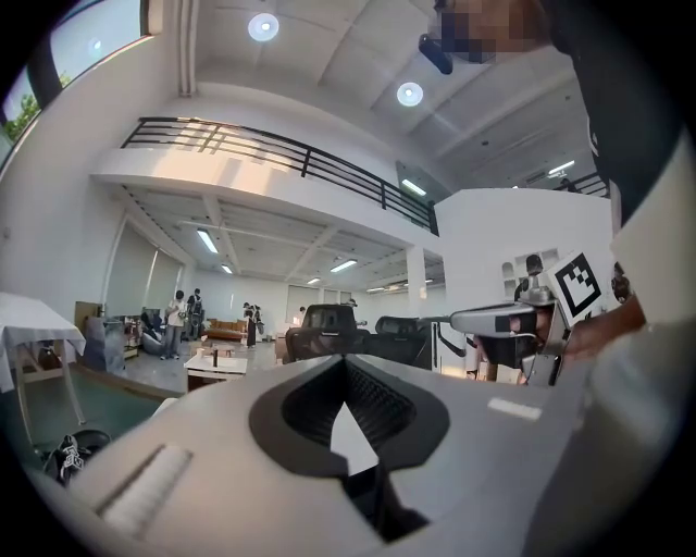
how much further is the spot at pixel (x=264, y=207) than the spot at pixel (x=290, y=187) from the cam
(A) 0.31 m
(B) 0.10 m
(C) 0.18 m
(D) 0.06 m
A
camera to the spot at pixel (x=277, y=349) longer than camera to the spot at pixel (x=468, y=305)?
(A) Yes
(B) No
A
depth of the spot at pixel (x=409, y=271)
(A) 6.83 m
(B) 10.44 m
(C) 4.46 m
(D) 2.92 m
D
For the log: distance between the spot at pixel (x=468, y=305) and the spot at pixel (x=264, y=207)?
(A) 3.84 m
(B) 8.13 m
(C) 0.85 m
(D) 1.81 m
A
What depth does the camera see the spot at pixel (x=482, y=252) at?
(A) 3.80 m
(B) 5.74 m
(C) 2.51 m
C
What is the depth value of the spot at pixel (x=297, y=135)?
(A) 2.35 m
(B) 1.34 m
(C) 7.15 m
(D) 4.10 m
A
